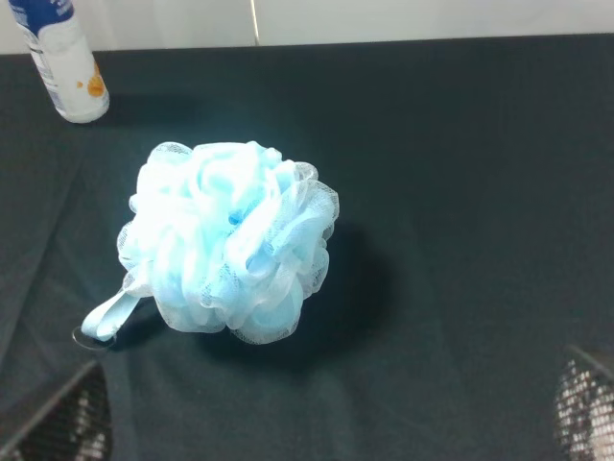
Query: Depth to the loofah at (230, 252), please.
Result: About 362 mm.
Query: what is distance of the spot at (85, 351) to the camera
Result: About 422 mm.
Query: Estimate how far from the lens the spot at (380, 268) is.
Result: About 463 mm.
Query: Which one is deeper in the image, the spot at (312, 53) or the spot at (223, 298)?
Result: The spot at (312, 53).
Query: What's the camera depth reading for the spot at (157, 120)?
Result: About 587 mm.
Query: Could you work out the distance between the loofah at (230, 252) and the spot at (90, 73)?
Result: About 295 mm.
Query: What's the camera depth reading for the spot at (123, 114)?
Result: About 594 mm.
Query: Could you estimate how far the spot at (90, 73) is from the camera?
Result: About 554 mm.
